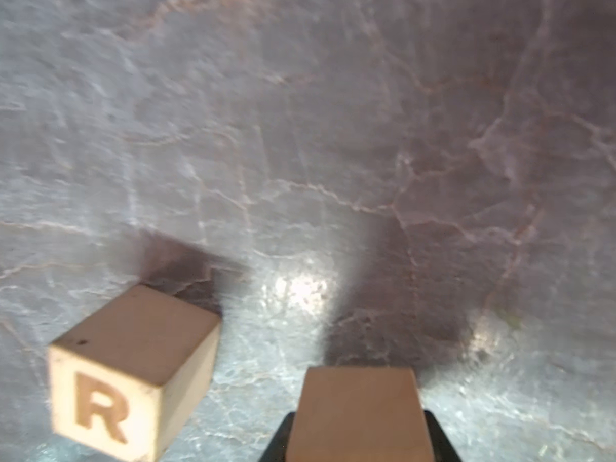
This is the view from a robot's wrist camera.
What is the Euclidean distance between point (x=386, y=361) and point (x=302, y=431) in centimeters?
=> 3.4
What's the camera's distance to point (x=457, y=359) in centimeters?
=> 9.4
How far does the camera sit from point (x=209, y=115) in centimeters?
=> 9.3
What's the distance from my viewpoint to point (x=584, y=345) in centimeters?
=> 8.2
